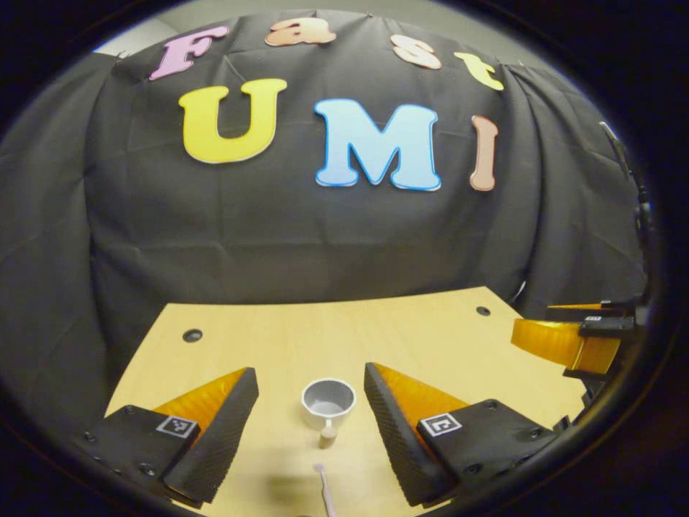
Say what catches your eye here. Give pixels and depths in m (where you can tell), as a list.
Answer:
- small grey cup (328, 402): 0.366 m
- slim toothbrush (327, 500)
- wooden desktop (289, 339): 0.568 m

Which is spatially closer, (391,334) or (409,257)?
(391,334)

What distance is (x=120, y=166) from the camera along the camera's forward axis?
0.487 m

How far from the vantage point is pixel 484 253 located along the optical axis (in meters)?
0.864

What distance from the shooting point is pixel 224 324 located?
1.922 feet

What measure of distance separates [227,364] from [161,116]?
37.57 inches

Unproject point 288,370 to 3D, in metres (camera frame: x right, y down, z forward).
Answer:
(-0.120, 0.296, 0.468)

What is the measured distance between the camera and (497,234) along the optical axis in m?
0.851

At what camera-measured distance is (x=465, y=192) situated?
768mm

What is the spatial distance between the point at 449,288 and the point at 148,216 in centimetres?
118.7

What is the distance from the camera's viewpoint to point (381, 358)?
523mm

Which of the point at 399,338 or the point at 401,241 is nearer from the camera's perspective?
the point at 399,338

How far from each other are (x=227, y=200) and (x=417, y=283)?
2.409ft

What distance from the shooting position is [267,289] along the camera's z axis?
736 mm

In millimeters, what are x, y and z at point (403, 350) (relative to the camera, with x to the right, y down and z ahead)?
(164, 271, 555)

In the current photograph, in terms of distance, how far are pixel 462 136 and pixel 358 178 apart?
1.617 ft

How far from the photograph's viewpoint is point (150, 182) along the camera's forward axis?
547 mm
